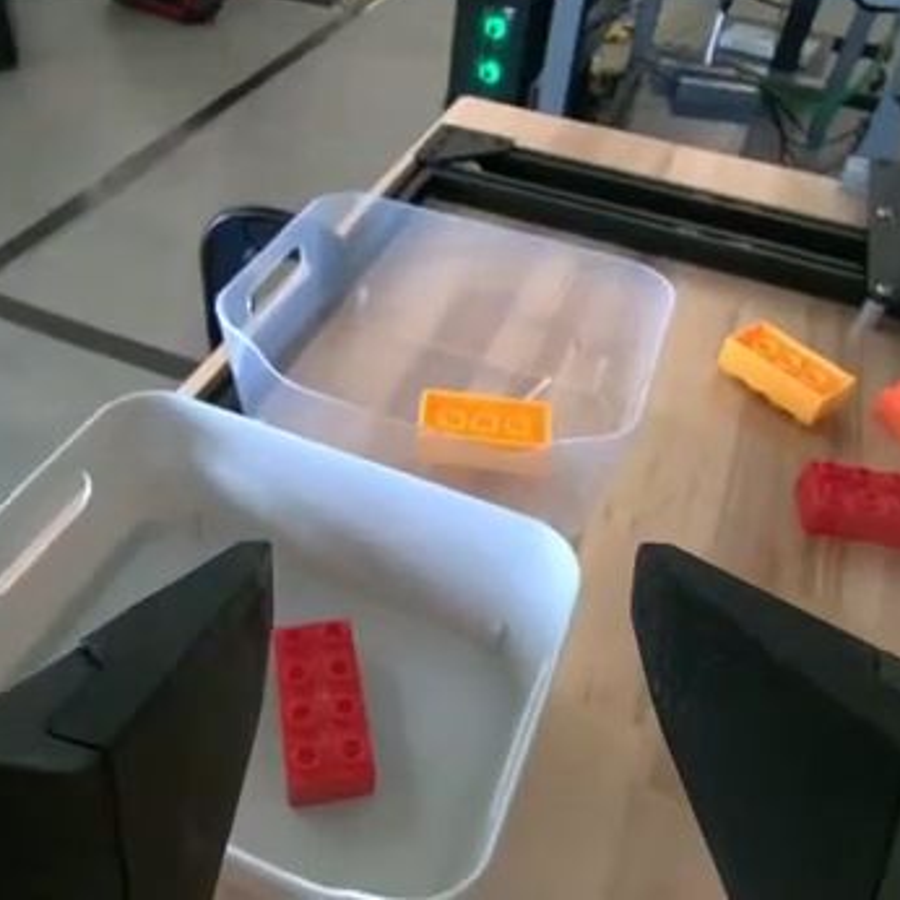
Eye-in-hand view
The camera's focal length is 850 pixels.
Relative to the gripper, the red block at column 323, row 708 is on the left.
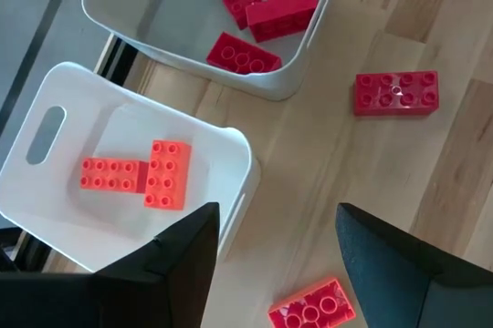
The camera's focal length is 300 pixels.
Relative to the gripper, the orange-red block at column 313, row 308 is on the right.
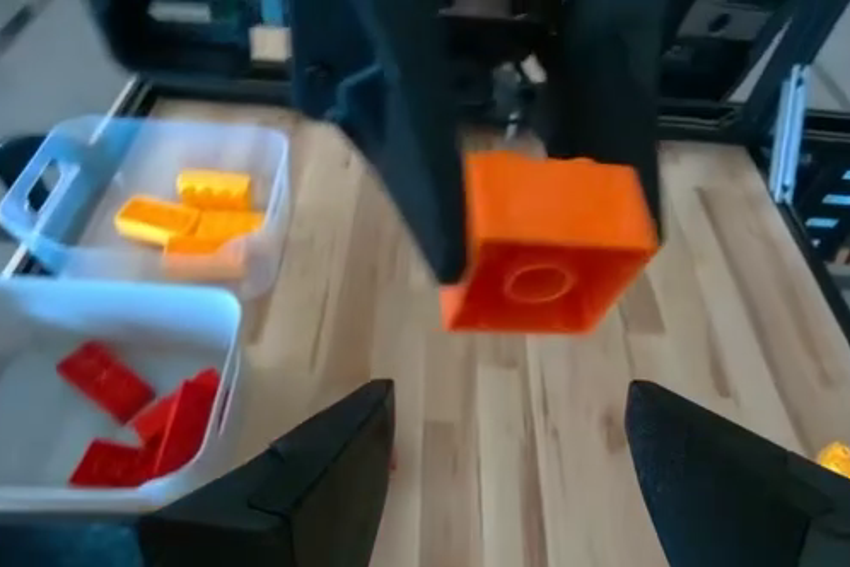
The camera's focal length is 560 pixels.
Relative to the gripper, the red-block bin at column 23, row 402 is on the left.
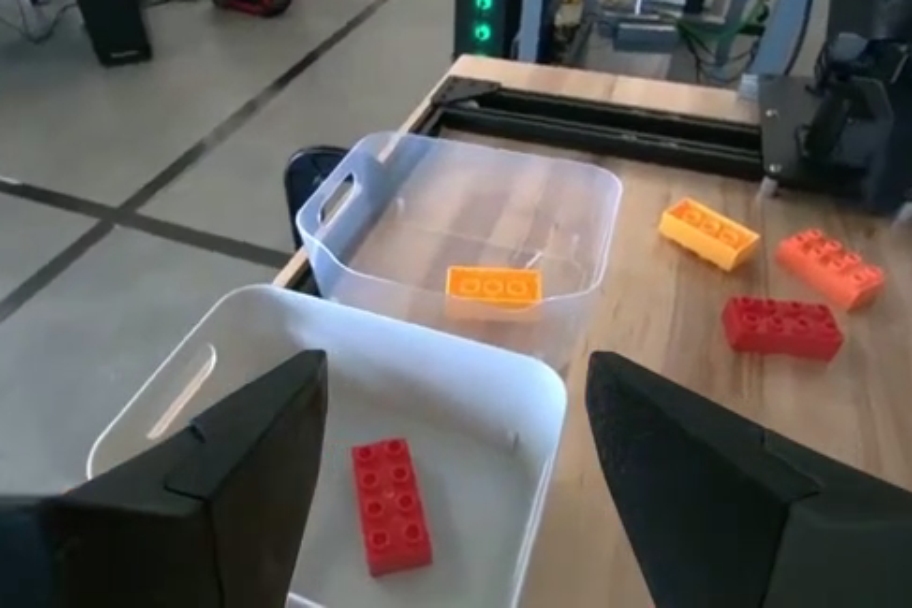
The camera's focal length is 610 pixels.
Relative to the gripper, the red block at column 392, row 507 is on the left.
